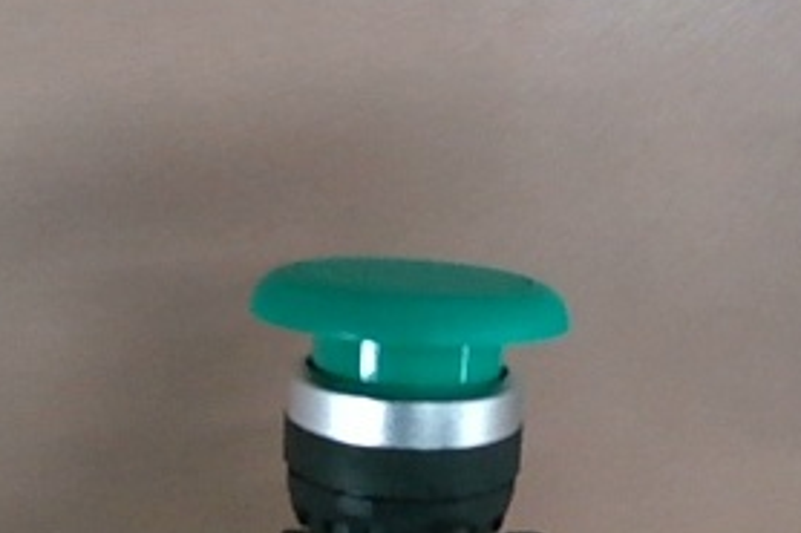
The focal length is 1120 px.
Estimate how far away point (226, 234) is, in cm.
26.7
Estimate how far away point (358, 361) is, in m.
0.132
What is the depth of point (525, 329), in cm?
13.4
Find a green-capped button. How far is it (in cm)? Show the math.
Position in the image: (399, 327)
Edges: (259, 319), (550, 337)
Size in the image = √((550 - 259)² + (337 - 319)²) = 292 px
Physical size ≈ 3.5 cm
Depth = focal length · physical size / size in the image = 1120 · 3.5 / 292 = 13.4 cm
